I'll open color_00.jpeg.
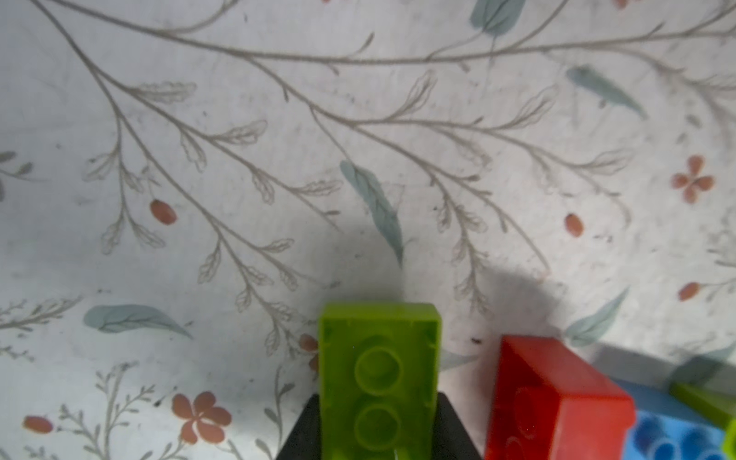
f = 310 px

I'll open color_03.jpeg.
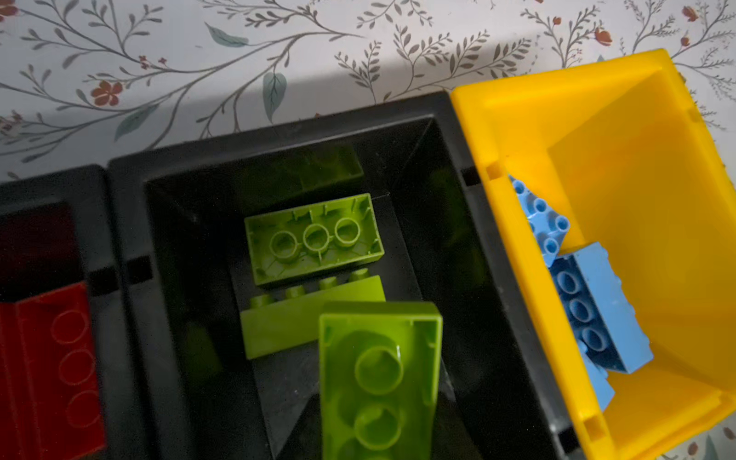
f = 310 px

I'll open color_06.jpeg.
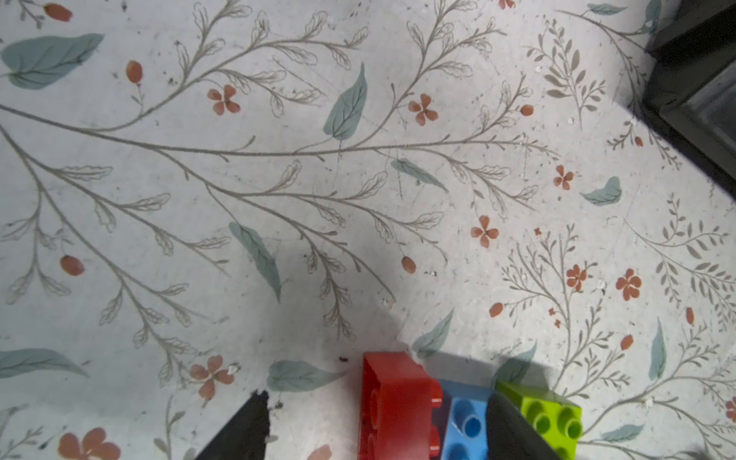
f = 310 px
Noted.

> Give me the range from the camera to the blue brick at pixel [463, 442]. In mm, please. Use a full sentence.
The distance from the camera to the blue brick at pixel [463, 442] comes out to 121 millimetres.
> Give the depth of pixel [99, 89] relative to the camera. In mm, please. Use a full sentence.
The distance between the lens and pixel [99, 89] is 119 millimetres.
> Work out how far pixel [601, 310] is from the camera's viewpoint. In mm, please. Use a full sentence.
The distance between the lens and pixel [601, 310] is 163 millimetres.
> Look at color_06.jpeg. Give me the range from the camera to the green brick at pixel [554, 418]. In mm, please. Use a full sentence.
The camera is separated from the green brick at pixel [554, 418] by 131 millimetres.
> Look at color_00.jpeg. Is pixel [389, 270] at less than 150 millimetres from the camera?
yes
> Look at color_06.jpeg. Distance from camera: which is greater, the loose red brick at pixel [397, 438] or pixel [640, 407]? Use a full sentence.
Comparing how far the loose red brick at pixel [397, 438] and pixel [640, 407] are from the camera, the farther is pixel [640, 407].
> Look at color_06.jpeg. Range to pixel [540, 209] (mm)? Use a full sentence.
The depth of pixel [540, 209] is 158 millimetres.
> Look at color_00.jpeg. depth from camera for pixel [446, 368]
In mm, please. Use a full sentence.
The picture puts pixel [446, 368] at a depth of 104 millimetres.
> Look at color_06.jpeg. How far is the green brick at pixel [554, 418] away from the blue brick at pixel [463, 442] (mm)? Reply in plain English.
Straight-line distance, the green brick at pixel [554, 418] to the blue brick at pixel [463, 442]: 44 millimetres.
